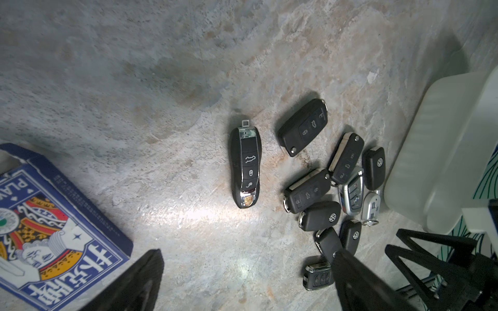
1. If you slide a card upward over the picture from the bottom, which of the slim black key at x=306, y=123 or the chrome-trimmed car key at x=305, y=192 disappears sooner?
The chrome-trimmed car key
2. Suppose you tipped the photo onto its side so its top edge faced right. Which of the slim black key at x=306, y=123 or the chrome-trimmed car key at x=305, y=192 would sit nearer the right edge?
The slim black key
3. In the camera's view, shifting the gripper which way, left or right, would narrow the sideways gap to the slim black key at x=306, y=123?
Right
